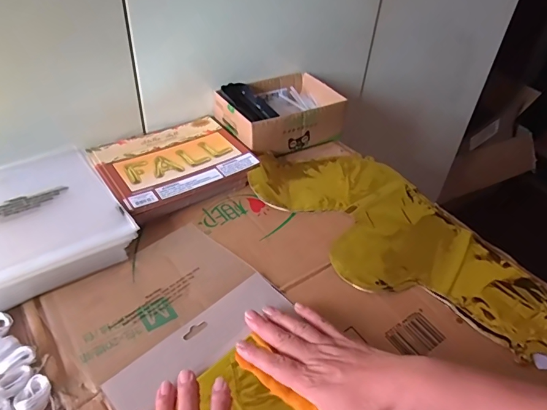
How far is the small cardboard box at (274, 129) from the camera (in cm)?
70.5
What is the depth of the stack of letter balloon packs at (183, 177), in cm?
61.9
